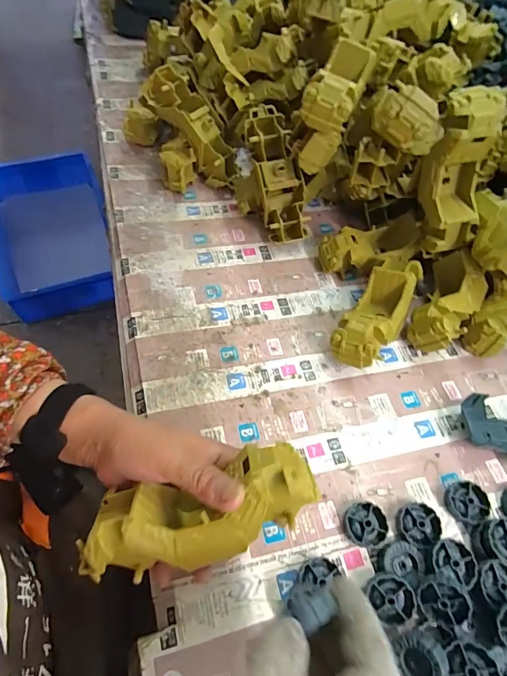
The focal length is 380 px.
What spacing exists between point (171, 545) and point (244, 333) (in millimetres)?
261

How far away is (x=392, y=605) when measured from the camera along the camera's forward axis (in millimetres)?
308

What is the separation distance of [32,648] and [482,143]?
0.592 meters

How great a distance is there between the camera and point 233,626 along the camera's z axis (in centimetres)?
30.1

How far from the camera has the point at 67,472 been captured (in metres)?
0.316

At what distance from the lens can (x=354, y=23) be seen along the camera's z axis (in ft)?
1.738

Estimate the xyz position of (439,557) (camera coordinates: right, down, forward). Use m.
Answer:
(0.163, 0.193, 0.326)

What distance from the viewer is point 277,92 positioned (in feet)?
1.908

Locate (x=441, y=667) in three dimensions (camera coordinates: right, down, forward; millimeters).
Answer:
(141, 247, 274)

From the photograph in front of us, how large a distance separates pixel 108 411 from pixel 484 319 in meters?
0.418

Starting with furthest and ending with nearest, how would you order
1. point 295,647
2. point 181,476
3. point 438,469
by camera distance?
point 438,469 > point 181,476 > point 295,647

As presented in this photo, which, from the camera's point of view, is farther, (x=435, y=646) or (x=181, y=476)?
(x=435, y=646)

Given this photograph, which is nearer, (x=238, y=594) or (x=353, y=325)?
(x=238, y=594)

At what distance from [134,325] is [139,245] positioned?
0.441ft

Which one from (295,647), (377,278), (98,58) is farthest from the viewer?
(98,58)

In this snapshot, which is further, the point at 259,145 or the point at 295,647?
the point at 259,145

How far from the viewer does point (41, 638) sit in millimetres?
266

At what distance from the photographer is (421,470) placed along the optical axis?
0.388 meters

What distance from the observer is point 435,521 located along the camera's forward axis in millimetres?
349

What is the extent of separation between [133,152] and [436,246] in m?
0.499

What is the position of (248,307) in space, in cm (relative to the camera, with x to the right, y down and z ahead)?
(-0.6, -3.8, 48.6)

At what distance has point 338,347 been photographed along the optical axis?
1.400 ft

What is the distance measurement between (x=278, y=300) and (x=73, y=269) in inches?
44.34
